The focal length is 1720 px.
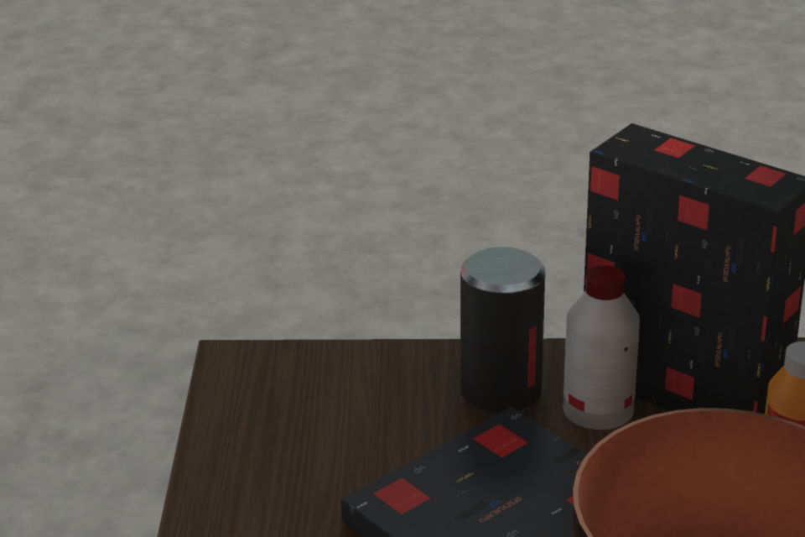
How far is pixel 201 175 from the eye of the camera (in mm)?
3518

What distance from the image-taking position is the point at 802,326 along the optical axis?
9.846 ft

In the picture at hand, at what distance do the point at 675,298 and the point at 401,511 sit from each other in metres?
0.27

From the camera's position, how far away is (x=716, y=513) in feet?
4.02

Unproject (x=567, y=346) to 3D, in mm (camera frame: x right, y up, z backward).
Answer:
(129, -61, -1343)

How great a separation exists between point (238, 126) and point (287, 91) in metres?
0.20

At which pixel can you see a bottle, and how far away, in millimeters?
[601, 352], 1320 millimeters

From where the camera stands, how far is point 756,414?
1.18 metres

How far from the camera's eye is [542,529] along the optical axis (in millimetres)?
1222

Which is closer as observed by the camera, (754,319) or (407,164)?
(754,319)

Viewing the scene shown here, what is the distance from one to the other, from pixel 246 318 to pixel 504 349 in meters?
1.75

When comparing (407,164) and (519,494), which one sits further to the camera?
(407,164)

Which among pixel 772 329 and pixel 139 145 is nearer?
pixel 772 329

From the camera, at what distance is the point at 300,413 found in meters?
1.38

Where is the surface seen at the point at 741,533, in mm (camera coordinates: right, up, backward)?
(242, -189, -1229)

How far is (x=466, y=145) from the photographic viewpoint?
3.61 meters

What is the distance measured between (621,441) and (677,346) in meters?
0.19

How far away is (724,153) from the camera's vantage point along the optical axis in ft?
4.29

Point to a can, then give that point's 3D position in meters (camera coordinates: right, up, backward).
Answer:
(501, 329), at (0.077, -0.047, -1.329)
